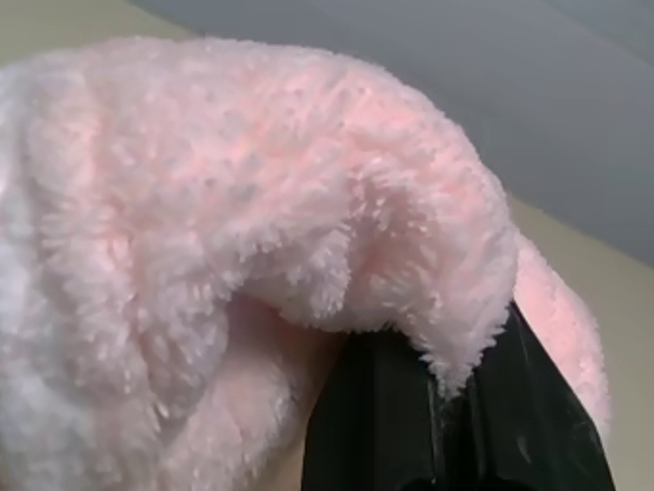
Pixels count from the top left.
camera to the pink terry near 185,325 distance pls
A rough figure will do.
8 cm, roughly.
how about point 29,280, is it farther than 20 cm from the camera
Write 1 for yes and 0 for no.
0
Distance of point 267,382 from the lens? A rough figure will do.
The depth is 10 cm.
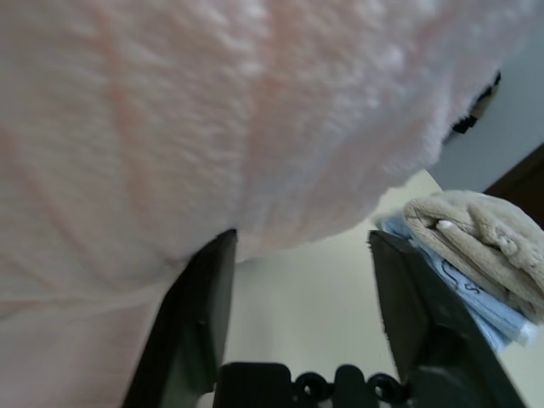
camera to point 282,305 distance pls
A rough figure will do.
24 cm, roughly.
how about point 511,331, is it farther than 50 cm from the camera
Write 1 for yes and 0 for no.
0
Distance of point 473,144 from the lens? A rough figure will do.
The depth is 158 cm.
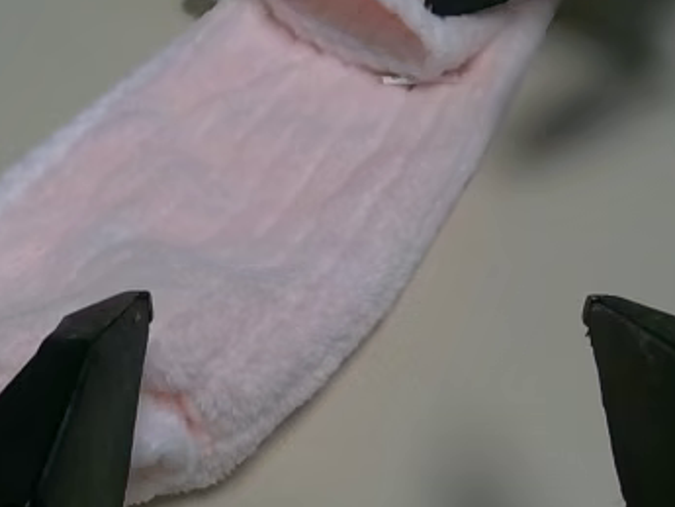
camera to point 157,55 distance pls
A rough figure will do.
27 cm, roughly.
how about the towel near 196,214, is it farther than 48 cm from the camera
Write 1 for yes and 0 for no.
0
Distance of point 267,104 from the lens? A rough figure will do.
The depth is 26 cm.
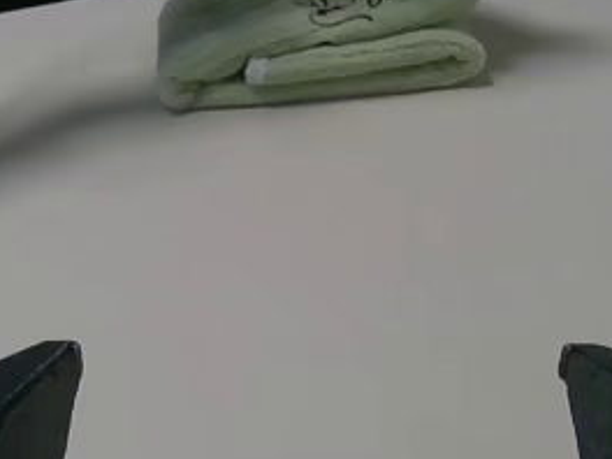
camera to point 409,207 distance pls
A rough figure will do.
38 cm, roughly.
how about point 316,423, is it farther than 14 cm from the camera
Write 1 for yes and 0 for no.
1
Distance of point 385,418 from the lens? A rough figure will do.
The depth is 27 cm.
